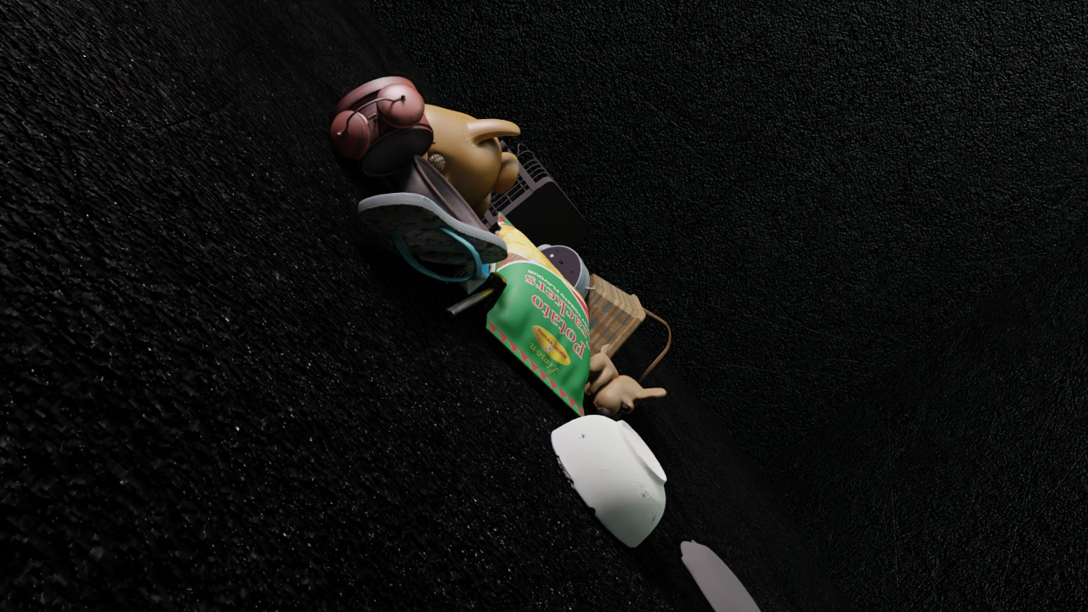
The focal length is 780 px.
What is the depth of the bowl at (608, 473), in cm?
85.5
